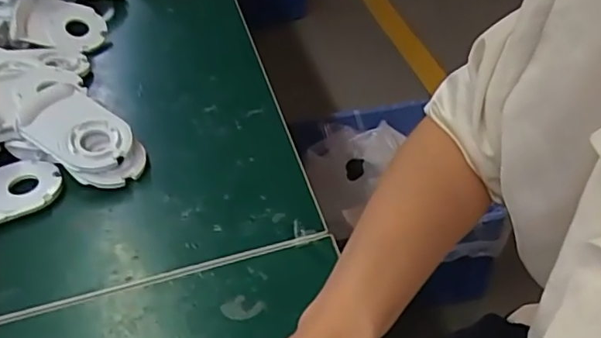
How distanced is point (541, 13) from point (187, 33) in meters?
0.48

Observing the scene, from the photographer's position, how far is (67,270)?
1.291 feet

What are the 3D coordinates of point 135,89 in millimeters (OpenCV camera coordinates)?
(-151, -72, 552)

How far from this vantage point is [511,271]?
556 millimetres

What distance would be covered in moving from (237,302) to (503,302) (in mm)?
313

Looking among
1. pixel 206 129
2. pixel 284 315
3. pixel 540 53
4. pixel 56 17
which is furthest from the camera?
pixel 56 17

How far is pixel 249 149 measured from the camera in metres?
0.47

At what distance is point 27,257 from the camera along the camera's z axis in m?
0.41

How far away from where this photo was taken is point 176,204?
1.416 feet

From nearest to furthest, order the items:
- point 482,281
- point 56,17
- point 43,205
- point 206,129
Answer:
point 43,205 < point 206,129 < point 482,281 < point 56,17

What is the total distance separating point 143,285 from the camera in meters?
0.38

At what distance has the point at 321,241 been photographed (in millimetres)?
392

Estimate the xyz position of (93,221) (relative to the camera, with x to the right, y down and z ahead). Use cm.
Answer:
(-15.2, 4.0, 43.4)

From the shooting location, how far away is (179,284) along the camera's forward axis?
1.238 ft

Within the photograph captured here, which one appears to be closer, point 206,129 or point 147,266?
point 147,266

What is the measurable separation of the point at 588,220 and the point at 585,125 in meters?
0.04

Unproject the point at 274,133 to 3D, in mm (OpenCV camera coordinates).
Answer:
(-21, -28, 489)

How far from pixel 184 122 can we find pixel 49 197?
0.419 feet

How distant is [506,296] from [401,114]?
3.309 feet

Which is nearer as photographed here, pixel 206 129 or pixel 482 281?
pixel 206 129

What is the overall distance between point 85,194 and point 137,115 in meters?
0.10

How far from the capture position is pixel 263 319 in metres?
0.35

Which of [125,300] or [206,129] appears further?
[206,129]
